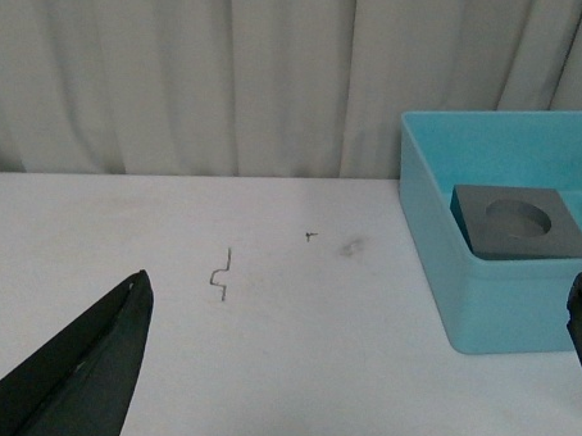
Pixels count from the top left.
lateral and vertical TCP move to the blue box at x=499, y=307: right by 129 mm and down by 193 mm
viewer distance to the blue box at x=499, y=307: 358 mm
